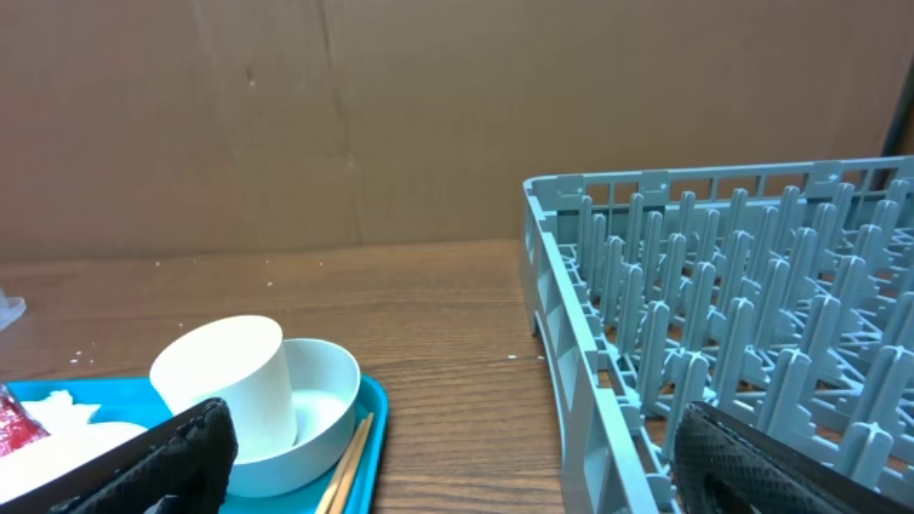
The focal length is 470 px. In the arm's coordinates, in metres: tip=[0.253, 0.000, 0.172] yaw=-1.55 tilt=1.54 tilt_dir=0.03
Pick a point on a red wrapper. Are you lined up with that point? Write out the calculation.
Red wrapper: pixel (23, 430)
Spot straight below the gripper: below the image
Gap right in the image ≈ -0.326 m
Gap up in the image ≈ 0.171 m
Image right, in the arm's axes = (cos(yaw), sin(yaw)) = (cos(-1.55), sin(-1.55)) = (0.021, -1.000)
Image up, in the arm's axes = (-sin(yaw), cos(yaw)) = (1.000, 0.021)
Move = gap right × image right + gap up × image up = -0.326 × (0.021, -1.000) + 0.171 × (1.000, 0.021) = (0.164, 0.330) m
Target = tip + move = (0.253, 0.000) + (0.164, 0.330) = (0.417, 0.330) m
Distance to move = √(0.164² + 0.330²) = 0.369 m
Lined up (within 0.02 m)? 0.369 ≥ 0.02, so no
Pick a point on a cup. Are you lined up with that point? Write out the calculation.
Cup: pixel (223, 363)
Spot straight below the gripper: below the image
Gap right in the image ≈ -0.145 m
Gap up in the image ≈ 0.147 m
Image right, in the arm's axes = (cos(yaw), sin(yaw)) = (cos(-1.55), sin(-1.55)) = (0.021, -1.000)
Image up, in the arm's axes = (-sin(yaw), cos(yaw)) = (1.000, 0.021)
Move = gap right × image right + gap up × image up = -0.145 × (0.021, -1.000) + 0.147 × (1.000, 0.021) = (0.144, 0.148) m
Target = tip + move = (0.253, 0.000) + (0.144, 0.148) = (0.397, 0.148) m
Distance to move = √(0.144² + 0.148²) = 0.206 m
Lined up (within 0.02 m)? 0.206 ≥ 0.02, so no
